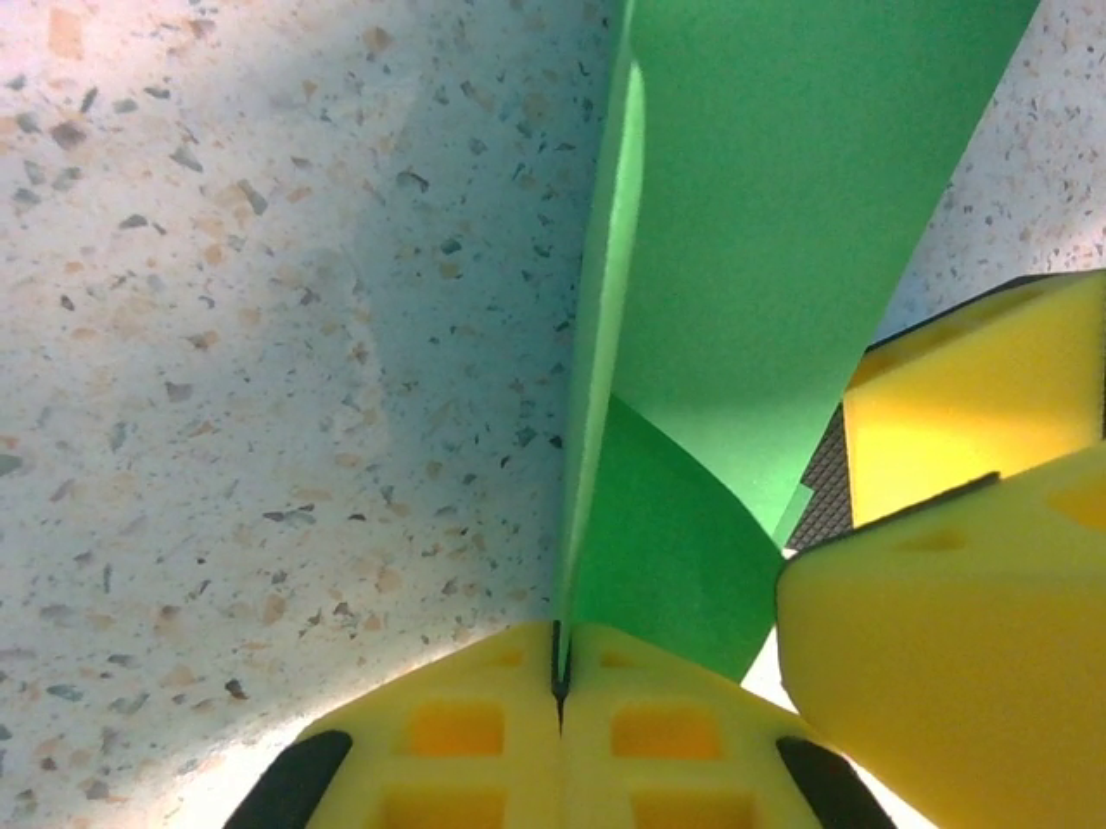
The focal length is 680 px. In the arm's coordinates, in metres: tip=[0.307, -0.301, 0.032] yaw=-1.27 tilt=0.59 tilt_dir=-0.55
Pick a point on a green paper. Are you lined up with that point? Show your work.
Green paper: pixel (681, 560)
Spot straight below the gripper: (507, 609)
Offset right in the image ≈ 0.023 m
Offset up in the image ≈ 0.010 m
Image right, in the arm's axes = (cos(yaw), sin(yaw)) = (cos(-1.27), sin(-1.27)) = (0.296, -0.955)
Image up, in the arm's axes = (-sin(yaw), cos(yaw)) = (0.955, 0.296)
Move = offset right × image right + offset up × image up = 0.023 × (0.296, -0.955) + 0.010 × (0.955, 0.296) = (0.016, -0.019) m
Goal = tip + move = (0.307, -0.301) + (0.016, -0.019) = (0.323, -0.320) m
Length of the move = √(0.016² + (-0.019)²) = 0.025 m
Lined up (within 0.02 m)? 0.025 ≥ 0.02, so no
